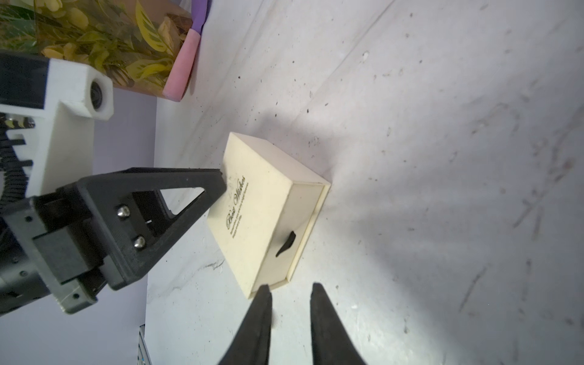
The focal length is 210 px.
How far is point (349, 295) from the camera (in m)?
0.119
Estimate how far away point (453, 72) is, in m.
0.088
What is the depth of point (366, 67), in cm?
11.7
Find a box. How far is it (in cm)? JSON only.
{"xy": [262, 217], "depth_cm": 12.4}
